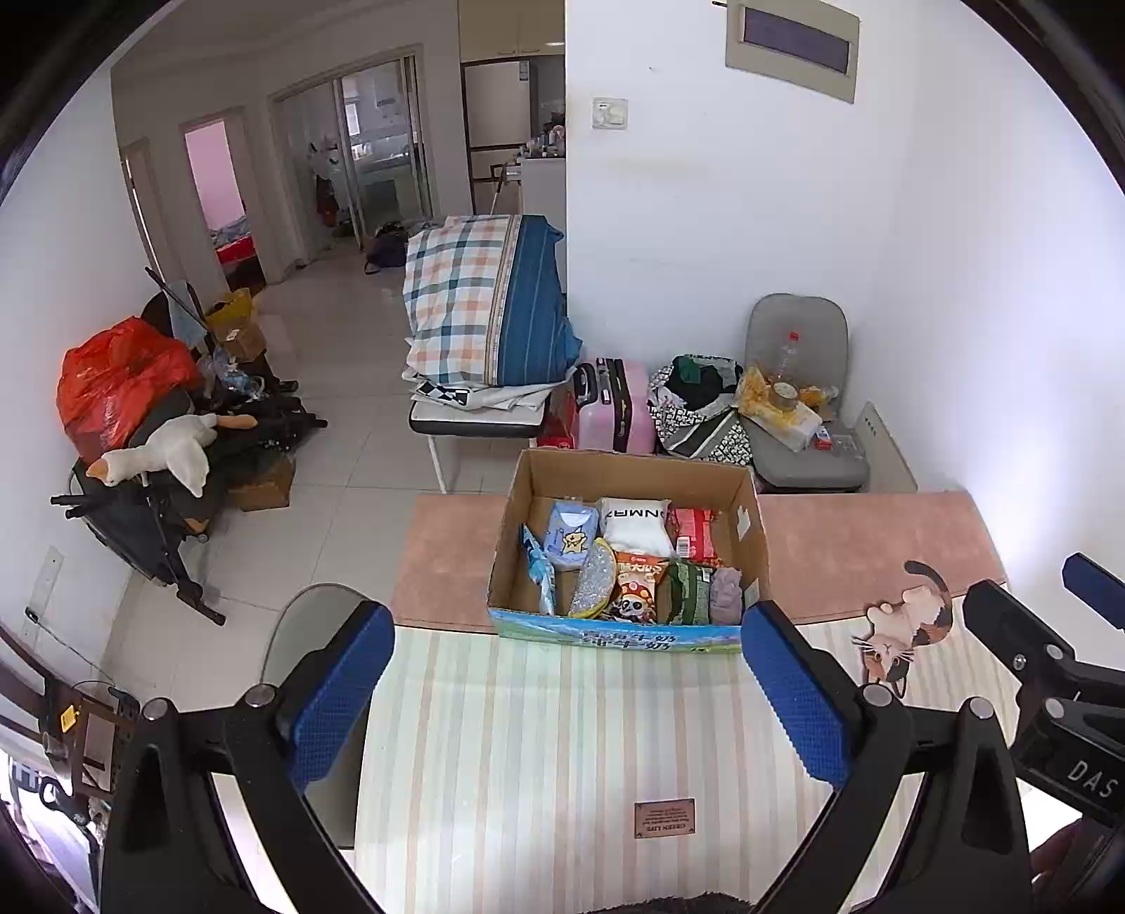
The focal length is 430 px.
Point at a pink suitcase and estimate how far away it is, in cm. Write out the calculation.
Position in the image: (611, 388)
Edges: (575, 406), (648, 405)
Apparent size = √((648 - 575)² + (406 - 405)²) = 73 px
Real size ≈ 21.1 cm
Distance from the camera = focal length · real size / apparent size = 430 · 21.1 / 73 = 124.3 cm
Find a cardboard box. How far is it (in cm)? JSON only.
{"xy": [267, 490], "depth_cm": 157.1}
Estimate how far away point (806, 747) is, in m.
0.071
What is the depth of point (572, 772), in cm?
44.5
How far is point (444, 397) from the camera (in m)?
1.306
